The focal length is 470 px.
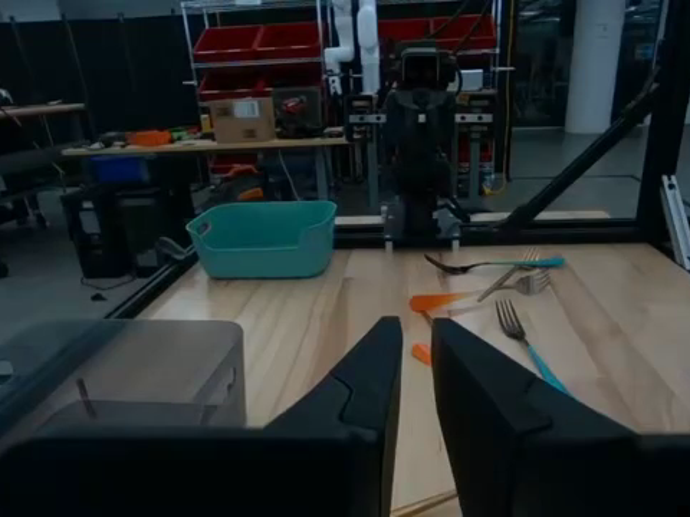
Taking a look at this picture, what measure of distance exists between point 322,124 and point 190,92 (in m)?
1.641

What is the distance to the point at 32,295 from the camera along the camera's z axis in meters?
2.757

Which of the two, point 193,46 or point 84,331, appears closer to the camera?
point 84,331

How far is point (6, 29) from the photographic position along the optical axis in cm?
396.3

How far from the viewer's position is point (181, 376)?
0.427 meters

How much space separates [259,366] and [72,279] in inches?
113.84

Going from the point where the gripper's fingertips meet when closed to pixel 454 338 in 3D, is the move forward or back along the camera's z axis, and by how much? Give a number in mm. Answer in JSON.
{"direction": "back", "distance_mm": 18}

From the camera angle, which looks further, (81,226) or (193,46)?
(193,46)

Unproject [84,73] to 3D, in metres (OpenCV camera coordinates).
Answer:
(-2.117, -1.506, 3.948)

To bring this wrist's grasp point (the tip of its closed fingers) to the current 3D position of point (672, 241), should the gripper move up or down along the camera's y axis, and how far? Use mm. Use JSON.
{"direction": "up", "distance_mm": 44}

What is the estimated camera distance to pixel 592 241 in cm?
71.5

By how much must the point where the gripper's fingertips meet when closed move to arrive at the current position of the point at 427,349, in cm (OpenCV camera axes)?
(6.6, 7.2, 35.8)

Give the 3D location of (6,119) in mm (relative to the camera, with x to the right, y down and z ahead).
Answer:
(-2252, -926, 3271)

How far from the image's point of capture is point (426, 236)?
0.741 metres

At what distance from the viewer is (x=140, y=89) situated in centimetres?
389.9

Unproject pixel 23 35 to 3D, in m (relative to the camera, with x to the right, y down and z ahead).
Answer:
(-2.591, -1.810, 3.961)

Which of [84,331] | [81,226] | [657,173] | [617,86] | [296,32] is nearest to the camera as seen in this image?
[84,331]

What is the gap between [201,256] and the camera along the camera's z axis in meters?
0.673

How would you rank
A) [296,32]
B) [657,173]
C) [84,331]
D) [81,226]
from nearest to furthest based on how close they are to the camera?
[84,331], [657,173], [81,226], [296,32]

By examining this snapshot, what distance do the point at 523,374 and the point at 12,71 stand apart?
16.552 feet

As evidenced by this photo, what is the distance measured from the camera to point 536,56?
16.648ft

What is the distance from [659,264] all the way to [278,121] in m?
2.418

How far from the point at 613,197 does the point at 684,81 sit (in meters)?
3.241

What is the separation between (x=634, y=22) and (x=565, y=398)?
6036 mm

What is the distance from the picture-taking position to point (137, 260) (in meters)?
2.870

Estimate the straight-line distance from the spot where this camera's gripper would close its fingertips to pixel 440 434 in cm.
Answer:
28.3
